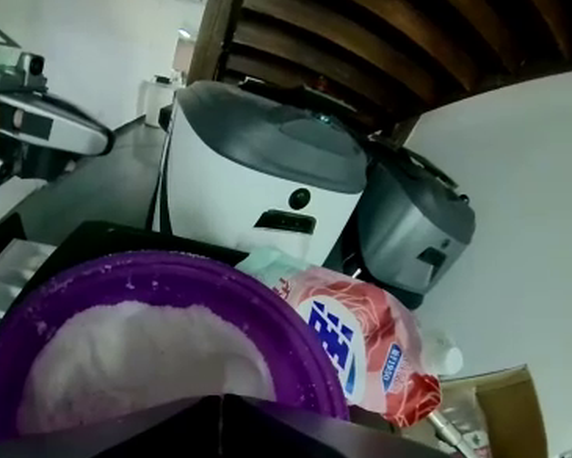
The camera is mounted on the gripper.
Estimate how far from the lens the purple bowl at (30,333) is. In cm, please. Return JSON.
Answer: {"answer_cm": 6.2}
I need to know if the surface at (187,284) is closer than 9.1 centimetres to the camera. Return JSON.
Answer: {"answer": false}
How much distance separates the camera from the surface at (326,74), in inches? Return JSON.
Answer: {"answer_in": 56.0}
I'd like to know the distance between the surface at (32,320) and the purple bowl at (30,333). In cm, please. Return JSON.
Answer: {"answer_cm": 0.7}
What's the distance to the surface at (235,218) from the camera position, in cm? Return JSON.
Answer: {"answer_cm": 53.0}
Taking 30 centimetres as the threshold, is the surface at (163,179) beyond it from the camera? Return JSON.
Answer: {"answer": true}
